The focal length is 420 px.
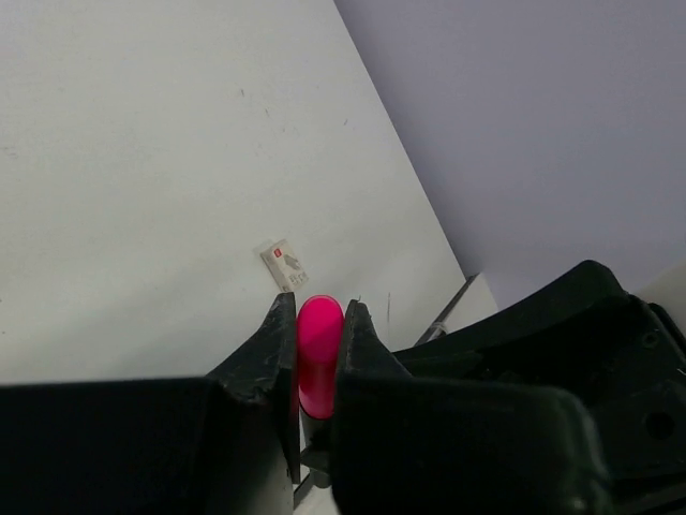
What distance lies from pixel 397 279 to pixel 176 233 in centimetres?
33.1

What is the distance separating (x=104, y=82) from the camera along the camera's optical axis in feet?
1.262

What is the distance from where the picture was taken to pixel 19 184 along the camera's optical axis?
0.317 m

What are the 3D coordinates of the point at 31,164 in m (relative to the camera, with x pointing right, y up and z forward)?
(-0.244, 0.076, 0.326)

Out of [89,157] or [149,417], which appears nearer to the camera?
[149,417]

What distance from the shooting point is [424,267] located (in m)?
0.683

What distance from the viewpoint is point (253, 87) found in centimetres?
51.7

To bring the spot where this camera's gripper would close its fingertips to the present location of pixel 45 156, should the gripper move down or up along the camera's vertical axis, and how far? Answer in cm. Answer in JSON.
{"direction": "up", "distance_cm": 10.1}

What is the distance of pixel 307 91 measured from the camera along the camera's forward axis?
1.924 feet

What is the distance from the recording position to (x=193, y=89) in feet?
1.485

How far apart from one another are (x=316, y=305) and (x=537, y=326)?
0.084m

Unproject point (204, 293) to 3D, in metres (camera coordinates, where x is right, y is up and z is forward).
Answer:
(-0.132, -0.030, 0.400)

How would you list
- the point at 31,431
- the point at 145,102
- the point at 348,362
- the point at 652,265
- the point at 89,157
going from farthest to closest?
the point at 652,265
the point at 145,102
the point at 89,157
the point at 348,362
the point at 31,431

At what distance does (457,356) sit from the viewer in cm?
16.1

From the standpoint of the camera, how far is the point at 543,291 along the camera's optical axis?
0.161m

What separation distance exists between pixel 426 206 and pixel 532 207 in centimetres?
17.4

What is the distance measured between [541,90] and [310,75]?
0.343 metres

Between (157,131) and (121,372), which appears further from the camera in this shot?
(157,131)

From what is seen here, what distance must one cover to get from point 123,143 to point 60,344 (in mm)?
186

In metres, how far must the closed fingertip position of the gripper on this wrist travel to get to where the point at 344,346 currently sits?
0.052

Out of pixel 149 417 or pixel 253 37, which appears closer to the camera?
pixel 149 417

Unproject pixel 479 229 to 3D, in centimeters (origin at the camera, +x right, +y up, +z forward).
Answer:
(24.7, 5.8, 76.0)

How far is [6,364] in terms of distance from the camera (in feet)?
0.933

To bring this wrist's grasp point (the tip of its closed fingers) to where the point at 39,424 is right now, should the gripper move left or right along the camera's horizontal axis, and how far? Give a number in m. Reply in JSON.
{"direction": "left", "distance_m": 0.017}

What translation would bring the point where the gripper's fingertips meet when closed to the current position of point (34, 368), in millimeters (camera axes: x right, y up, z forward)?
(-212, -59, 145)

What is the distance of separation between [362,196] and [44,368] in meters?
0.433

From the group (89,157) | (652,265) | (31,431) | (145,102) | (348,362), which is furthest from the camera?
(652,265)
